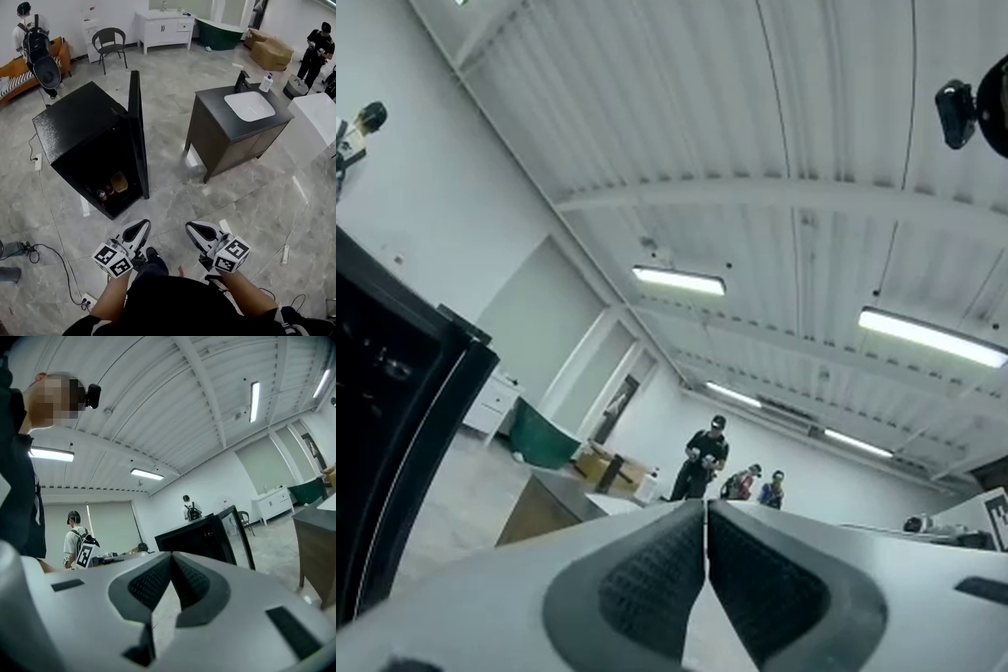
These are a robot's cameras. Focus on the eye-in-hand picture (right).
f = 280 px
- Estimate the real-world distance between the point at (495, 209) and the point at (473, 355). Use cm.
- Best guess: 323.7 centimeters.
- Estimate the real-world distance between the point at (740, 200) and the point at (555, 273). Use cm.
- Best guess: 269.7 centimeters.
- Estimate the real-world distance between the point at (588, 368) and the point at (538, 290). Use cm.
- Best guess: 152.2 centimeters.
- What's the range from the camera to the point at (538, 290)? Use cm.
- 351.7 centimeters from the camera.
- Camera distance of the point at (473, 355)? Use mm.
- Around 363 millimeters.
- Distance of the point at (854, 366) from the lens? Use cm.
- Depth: 270.6 centimeters.
